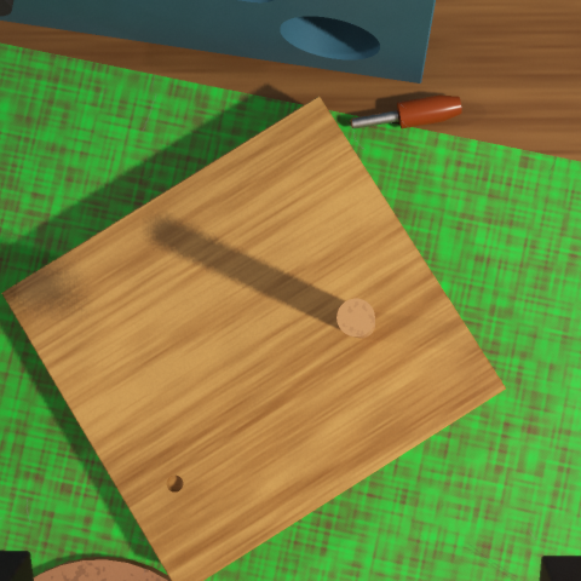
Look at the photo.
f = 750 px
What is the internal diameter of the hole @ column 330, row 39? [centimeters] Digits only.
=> 3
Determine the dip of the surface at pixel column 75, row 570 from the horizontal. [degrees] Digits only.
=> 0
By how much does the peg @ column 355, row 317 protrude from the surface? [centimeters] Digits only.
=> 7
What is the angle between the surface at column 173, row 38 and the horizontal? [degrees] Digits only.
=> 90
